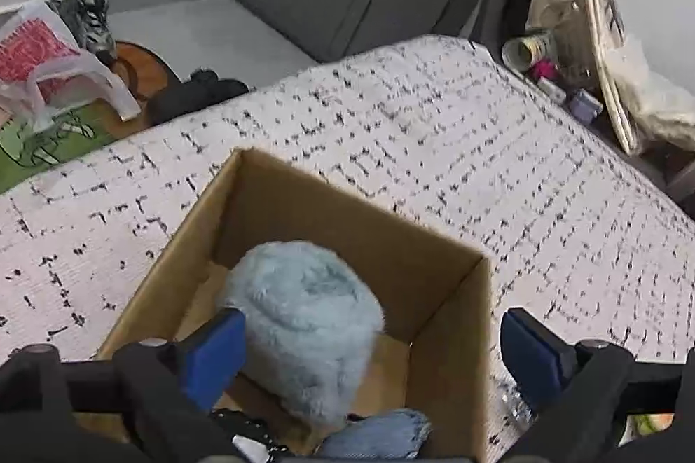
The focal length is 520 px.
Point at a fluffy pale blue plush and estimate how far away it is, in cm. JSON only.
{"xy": [312, 318], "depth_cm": 23.6}
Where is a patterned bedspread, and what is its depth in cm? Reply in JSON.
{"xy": [421, 125], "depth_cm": 53.7}
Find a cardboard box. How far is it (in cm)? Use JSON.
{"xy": [429, 283], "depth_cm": 30.1}
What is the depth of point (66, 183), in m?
0.297
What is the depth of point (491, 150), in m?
0.578
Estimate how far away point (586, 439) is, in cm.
6.7
